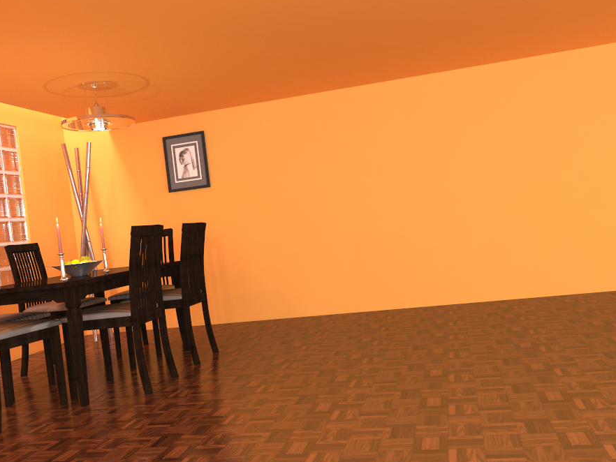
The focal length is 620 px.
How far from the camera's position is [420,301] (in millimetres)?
4649

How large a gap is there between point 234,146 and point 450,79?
1733 mm

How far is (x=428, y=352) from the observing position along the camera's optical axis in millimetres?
3111

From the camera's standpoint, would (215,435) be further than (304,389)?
No

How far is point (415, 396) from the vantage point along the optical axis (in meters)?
2.39

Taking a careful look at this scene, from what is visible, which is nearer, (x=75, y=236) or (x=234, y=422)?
(x=234, y=422)

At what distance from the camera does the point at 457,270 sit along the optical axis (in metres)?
4.58

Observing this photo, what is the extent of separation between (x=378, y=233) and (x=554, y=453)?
3.05m

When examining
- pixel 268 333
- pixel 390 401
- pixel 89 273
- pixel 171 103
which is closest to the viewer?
pixel 390 401

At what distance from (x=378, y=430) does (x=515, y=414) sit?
1.49 ft

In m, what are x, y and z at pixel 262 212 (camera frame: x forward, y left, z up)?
(4.90, 0.36, 0.15)

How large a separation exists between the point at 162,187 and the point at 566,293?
3211 mm

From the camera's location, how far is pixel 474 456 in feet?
5.75

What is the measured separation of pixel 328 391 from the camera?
8.58ft

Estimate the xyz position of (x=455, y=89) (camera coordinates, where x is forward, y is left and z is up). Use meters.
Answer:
(4.54, -1.08, 1.04)

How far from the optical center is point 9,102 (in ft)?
13.0

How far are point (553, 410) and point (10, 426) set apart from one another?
7.14 ft

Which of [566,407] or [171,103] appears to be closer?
[566,407]

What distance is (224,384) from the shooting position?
9.64 feet

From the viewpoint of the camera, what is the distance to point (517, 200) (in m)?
4.47

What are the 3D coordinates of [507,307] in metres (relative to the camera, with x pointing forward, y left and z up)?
(4.18, -1.34, -0.51)

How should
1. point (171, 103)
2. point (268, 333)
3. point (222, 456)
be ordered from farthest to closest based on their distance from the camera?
point (171, 103) → point (268, 333) → point (222, 456)

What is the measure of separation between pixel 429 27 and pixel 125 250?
310cm
